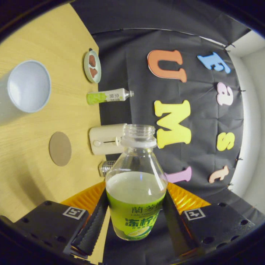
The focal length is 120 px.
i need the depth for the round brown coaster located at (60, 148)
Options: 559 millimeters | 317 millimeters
317 millimeters
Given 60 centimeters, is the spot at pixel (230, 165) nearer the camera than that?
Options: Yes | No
No
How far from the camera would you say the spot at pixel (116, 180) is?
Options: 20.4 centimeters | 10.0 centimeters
10.0 centimeters
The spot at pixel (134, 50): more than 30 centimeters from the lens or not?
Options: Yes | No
Yes
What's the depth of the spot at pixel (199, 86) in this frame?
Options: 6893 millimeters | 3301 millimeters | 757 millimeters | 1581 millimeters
757 millimeters
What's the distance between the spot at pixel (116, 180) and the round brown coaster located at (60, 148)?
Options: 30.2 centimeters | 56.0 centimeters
30.2 centimeters
